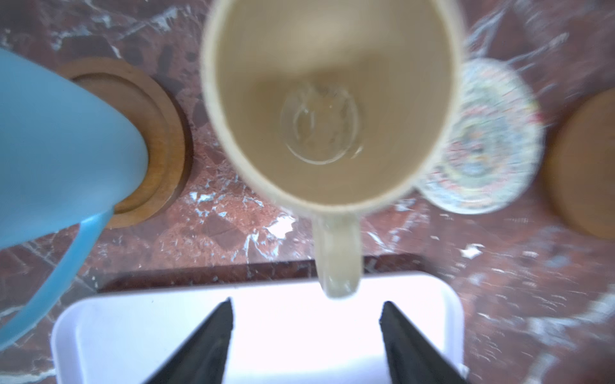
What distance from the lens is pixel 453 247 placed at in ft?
0.58

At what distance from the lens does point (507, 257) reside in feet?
0.59

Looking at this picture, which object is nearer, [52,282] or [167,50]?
[52,282]

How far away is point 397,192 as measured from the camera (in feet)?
0.24

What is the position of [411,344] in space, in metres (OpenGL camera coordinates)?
(0.034, -0.047, -0.070)

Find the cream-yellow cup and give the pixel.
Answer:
[329, 109]

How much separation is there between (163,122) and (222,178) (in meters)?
0.05

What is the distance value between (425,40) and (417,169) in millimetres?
43

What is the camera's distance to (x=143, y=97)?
150 millimetres

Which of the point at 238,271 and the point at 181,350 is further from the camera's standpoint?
the point at 238,271

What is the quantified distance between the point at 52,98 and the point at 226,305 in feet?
0.36

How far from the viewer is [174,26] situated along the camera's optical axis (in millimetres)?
155

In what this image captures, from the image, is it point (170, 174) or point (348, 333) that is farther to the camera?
point (348, 333)

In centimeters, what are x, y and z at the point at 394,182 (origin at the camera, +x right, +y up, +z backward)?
(3.1, 0.3, -7.7)

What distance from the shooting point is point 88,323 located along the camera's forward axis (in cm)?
16.9

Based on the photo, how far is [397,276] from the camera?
165 mm

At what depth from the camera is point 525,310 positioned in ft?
0.60

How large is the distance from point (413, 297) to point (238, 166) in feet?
0.57
